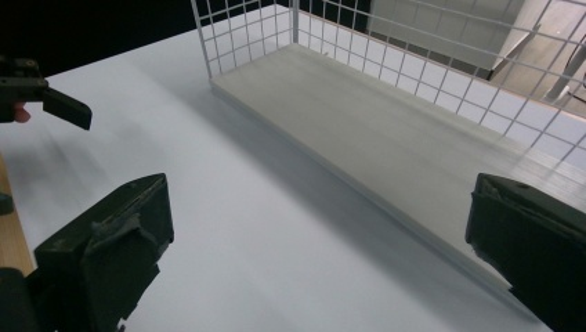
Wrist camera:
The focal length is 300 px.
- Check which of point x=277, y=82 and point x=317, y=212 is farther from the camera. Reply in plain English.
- Point x=277, y=82 is more distant.
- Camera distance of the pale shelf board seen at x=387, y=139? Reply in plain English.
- It's 0.300 metres away.
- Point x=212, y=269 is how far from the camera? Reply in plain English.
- Close to 0.228 metres.
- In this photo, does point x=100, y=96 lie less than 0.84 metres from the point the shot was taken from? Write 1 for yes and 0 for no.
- 1
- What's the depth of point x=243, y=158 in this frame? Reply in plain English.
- The camera is 0.307 metres from point x=243, y=158.
